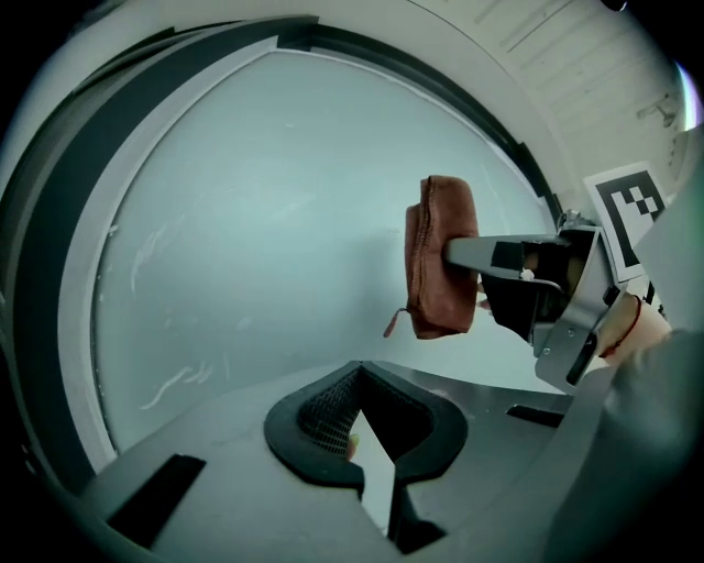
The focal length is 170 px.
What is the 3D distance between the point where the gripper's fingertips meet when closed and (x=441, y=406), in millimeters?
62

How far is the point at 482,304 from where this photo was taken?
0.517ft

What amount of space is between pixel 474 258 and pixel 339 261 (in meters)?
0.133

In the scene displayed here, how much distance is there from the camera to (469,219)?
0.141 m

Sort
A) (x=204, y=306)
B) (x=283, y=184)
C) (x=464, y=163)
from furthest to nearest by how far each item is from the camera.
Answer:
(x=464, y=163), (x=283, y=184), (x=204, y=306)

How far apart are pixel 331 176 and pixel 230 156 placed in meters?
0.139

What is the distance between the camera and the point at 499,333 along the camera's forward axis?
27.2 cm

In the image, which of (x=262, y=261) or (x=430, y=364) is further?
(x=430, y=364)

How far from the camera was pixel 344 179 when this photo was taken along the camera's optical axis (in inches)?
8.00

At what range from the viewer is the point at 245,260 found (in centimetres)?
15.0

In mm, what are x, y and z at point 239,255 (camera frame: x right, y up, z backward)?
(-116, 26, -148)

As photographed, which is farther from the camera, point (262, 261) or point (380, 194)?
point (380, 194)

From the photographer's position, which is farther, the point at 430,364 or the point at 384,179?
the point at 384,179

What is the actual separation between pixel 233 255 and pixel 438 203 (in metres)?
0.211

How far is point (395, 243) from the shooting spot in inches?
8.37

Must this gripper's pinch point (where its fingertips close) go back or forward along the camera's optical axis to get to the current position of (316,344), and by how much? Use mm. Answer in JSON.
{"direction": "forward", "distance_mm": 51}

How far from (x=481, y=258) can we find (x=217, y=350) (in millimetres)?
252

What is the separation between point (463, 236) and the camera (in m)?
0.145

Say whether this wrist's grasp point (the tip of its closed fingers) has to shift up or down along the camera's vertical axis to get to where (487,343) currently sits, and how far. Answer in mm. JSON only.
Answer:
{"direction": "down", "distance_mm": 64}

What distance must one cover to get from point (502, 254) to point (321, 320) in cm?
17.0

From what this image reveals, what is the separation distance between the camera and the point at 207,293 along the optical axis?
0.132m

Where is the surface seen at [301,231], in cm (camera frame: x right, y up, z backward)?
(-5.7, 5.5, -17.4)

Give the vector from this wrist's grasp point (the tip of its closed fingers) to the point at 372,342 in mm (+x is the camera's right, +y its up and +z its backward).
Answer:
(13, -16, -71)

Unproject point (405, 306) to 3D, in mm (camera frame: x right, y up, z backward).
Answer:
(65, -32, -204)

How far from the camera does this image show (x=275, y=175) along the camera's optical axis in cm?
17.2

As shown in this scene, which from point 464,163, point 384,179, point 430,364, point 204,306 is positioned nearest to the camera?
point 204,306

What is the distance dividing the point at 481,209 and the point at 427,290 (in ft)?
1.115
